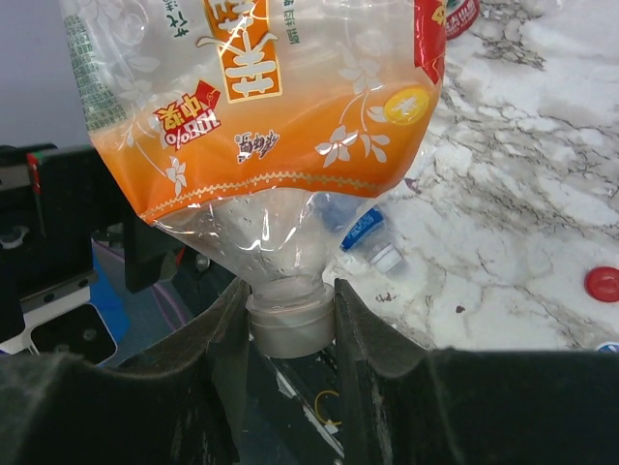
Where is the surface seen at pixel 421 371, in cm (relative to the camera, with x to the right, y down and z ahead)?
(1.0, 1.2, 3.4)

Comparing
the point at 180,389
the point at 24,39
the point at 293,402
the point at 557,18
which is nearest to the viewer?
the point at 180,389

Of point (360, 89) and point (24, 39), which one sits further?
point (24, 39)

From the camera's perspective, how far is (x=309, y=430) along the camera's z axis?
48.1cm

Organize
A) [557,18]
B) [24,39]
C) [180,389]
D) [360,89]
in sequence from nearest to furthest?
[180,389], [360,89], [557,18], [24,39]

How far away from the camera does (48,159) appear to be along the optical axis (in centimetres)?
17.6

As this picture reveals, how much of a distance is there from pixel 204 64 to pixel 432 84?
0.063m

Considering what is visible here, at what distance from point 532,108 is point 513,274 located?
0.170 m

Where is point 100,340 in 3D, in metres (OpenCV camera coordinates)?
(-0.145, 0.071, 0.256)

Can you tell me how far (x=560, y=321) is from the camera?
0.356m

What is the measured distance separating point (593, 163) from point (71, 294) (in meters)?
0.443

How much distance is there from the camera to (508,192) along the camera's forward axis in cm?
38.6

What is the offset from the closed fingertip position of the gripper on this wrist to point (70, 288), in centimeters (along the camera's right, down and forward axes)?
(-14.5, 1.3, 8.4)

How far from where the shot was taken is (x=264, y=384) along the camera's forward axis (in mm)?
520

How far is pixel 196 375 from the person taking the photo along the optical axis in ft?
0.213

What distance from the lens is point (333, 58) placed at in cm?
10.3

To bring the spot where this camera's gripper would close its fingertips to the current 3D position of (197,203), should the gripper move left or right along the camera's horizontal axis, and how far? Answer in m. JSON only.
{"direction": "left", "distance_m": 0.029}

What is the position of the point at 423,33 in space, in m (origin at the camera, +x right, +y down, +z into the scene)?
(0.029, -0.053, 0.098)

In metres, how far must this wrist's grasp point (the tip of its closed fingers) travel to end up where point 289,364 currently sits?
0.389

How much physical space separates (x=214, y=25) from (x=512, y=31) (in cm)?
40.7

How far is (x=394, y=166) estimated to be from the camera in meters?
0.111

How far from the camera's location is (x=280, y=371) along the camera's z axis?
1.673 feet

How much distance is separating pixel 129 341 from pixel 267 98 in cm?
68.2

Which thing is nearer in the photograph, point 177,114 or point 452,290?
point 177,114

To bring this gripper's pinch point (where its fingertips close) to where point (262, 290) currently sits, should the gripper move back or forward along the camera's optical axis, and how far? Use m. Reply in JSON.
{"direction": "back", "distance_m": 0.027}

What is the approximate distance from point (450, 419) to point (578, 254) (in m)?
0.400
